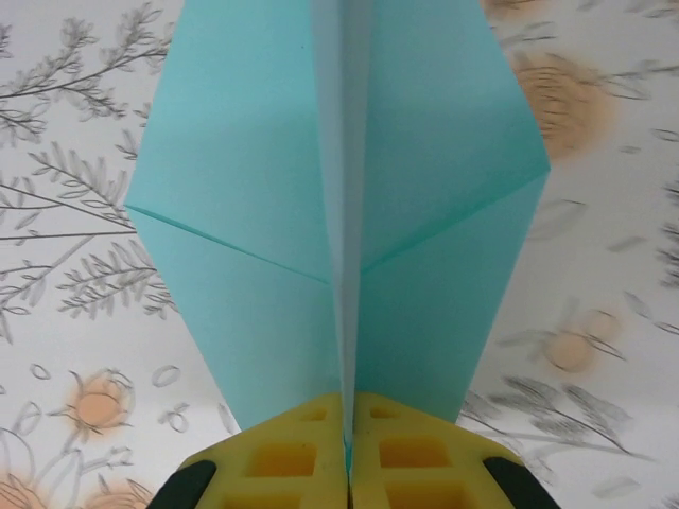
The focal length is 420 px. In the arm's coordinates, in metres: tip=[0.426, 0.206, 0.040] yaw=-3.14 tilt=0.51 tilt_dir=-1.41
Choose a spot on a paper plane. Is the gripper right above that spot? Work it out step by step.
Paper plane: at (255, 212)
Where the gripper would land: (354, 384)
Error right in the image ≈ -0.017 m
Error up in the image ≈ 0.044 m
Image right, in the arm's axes = (cos(yaw), sin(yaw)) = (cos(-3.14), sin(-3.14)) = (-1.000, -0.002)
Image up, in the arm's axes = (-sin(yaw), cos(yaw)) = (0.002, -1.000)
Move = error right × image right + error up × image up = -0.017 × (-1.000, -0.002) + 0.044 × (0.002, -1.000) = (0.017, -0.044) m
New position = tip + move = (0.426, 0.206) + (0.017, -0.044) = (0.443, 0.162) m
Distance to move = √(0.017² + (-0.044)²) = 0.047 m
Lined up (within 0.02 m)? 0.047 ≥ 0.02, so no
